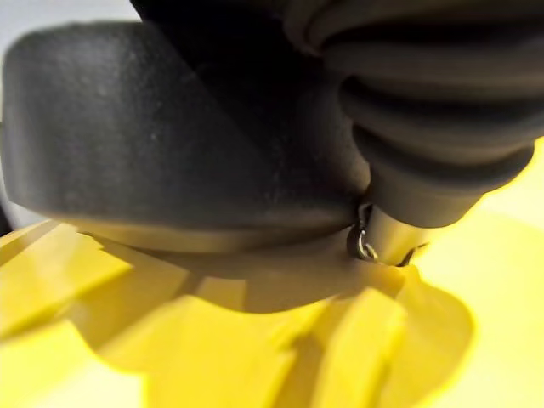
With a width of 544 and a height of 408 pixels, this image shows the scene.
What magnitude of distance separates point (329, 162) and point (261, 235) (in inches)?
1.33

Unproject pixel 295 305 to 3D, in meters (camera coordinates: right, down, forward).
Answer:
(0.007, 0.036, 0.112)

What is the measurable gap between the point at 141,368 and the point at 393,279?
108 millimetres

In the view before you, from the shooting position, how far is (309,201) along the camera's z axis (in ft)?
0.286

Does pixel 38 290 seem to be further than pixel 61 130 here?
Yes

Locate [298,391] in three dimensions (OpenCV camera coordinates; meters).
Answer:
(0.007, 0.055, 0.086)

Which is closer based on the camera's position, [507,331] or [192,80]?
[192,80]

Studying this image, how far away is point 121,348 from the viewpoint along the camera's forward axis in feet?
0.338

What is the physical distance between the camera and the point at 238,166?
0.258 feet

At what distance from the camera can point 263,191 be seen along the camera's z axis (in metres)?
0.081

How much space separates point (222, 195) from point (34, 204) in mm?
60

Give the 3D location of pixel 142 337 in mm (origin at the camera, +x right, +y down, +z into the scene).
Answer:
(-54, 47, 106)

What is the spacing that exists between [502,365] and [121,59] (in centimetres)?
14.7

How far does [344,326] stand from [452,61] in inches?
3.50

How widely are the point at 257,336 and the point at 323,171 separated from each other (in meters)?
0.067

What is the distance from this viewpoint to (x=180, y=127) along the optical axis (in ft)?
0.240

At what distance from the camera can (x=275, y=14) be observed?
6.5 centimetres

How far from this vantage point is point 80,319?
118mm

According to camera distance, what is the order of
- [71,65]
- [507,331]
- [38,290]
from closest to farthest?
[71,65] → [507,331] → [38,290]

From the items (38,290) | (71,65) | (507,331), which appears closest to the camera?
(71,65)

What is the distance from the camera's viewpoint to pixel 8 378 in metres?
0.097

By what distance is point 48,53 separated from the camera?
66 mm
